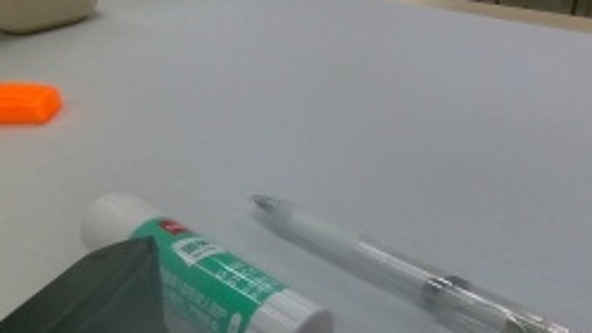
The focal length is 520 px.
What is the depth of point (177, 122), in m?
0.276
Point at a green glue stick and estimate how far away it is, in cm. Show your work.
Pixel: (241, 305)
Edge pixels: (185, 317), (225, 250)
Apparent size = √((225 - 185)² + (317 - 250)²) = 78 px
True size ≈ 2.3 cm
Distance = focal length · true size / apparent size = 520 · 2.3 / 78 = 15.3 cm
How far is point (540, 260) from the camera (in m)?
0.190
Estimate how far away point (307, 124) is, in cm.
27.0
